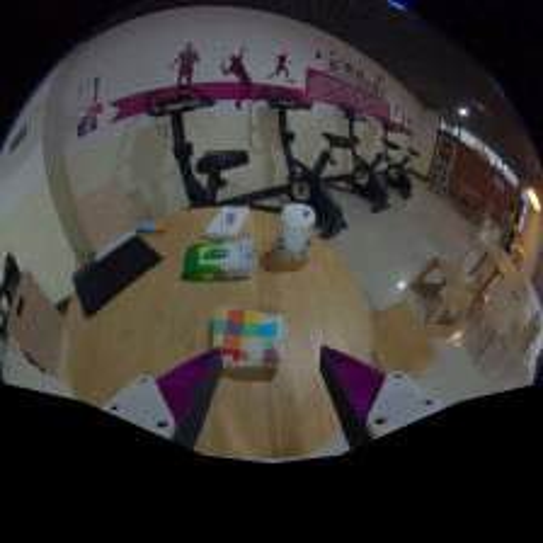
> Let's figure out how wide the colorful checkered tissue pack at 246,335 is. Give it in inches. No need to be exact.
5 in
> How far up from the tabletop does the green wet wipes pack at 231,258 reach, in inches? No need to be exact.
2 in
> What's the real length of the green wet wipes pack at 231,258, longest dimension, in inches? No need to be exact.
8 in
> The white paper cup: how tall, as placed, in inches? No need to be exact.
6 in
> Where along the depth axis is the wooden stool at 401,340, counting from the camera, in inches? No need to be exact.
32 in
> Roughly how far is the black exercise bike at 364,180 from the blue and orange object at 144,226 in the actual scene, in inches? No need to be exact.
119 in
